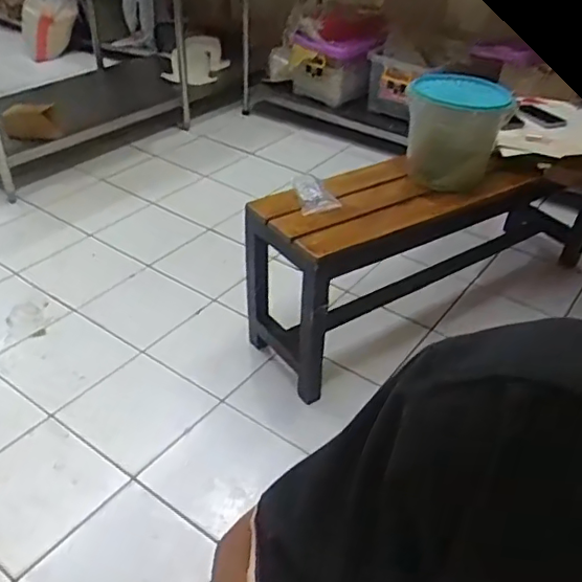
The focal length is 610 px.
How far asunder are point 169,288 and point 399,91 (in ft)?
3.89

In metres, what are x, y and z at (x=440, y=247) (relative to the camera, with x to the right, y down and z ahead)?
(0.456, -0.133, 1.857)

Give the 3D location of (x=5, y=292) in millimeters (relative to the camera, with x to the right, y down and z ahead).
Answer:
(-986, 5, 2100)

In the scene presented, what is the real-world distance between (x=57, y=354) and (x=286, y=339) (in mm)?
703

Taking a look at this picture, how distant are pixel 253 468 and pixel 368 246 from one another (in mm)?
608

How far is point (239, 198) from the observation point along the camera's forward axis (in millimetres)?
2679

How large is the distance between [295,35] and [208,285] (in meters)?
1.19

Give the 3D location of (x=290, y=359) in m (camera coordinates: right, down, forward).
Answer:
(-0.001, 0.191, 1.690)

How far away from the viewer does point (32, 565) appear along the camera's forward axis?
1.27 meters

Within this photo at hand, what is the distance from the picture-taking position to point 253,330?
1.78 meters

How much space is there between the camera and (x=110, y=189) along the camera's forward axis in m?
2.72

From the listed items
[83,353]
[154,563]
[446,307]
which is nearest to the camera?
[154,563]

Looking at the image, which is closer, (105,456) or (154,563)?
(154,563)

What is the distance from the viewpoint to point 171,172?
283.6cm

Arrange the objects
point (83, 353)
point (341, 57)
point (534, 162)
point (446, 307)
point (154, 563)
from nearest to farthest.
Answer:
1. point (154, 563)
2. point (534, 162)
3. point (83, 353)
4. point (446, 307)
5. point (341, 57)

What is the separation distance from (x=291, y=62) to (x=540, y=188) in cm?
164.7

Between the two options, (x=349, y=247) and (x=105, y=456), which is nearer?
(x=349, y=247)

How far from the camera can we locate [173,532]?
1349 millimetres

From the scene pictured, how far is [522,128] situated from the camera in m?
1.39

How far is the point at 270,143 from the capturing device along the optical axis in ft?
9.37

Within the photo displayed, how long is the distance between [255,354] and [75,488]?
2.050 feet

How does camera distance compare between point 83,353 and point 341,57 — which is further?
point 341,57

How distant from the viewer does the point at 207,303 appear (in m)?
2.00
